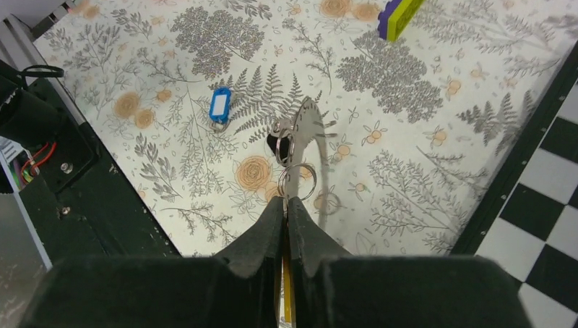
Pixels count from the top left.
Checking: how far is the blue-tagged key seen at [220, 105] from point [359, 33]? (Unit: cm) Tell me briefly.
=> Approximately 18.6 centimeters.
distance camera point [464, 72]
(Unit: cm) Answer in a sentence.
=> The camera is 32.3 centimeters from point [464, 72].
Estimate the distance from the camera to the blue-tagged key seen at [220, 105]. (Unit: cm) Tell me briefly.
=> Approximately 37.2 centimeters.
